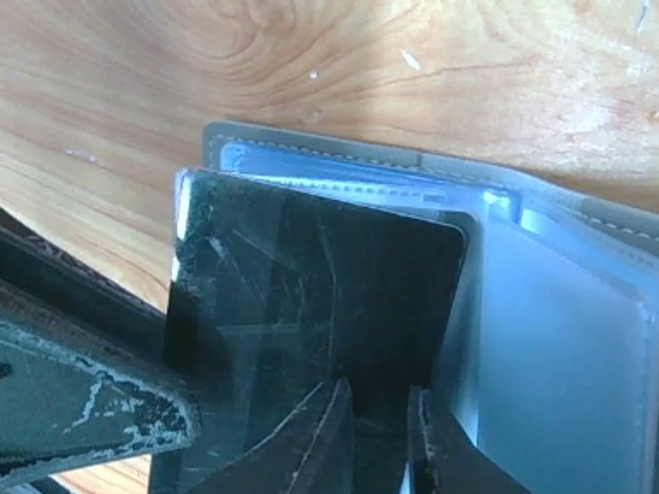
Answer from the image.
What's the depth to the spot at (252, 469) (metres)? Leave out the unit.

0.096

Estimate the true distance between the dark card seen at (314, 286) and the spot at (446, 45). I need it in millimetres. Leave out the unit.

53

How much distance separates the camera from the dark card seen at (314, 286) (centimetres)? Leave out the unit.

14.6

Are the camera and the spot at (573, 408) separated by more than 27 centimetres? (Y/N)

N

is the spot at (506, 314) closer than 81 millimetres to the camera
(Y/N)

N

